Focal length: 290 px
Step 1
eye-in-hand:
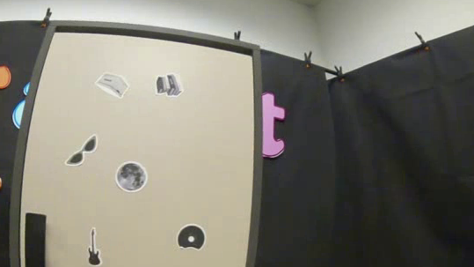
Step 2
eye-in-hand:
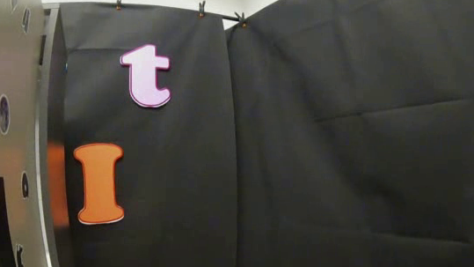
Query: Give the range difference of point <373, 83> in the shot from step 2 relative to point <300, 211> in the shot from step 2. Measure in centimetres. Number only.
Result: -17.9
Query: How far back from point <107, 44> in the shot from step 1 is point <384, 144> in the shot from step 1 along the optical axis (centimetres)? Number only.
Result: 45.6
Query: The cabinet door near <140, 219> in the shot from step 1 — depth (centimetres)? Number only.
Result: 38.4
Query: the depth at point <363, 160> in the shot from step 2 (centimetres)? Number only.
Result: 72.2
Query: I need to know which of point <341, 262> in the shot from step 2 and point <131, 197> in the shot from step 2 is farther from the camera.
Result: point <131, 197> in the shot from step 2
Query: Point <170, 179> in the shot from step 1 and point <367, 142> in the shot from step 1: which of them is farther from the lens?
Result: point <367, 142> in the shot from step 1
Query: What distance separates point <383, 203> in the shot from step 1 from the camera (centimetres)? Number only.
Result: 82.5
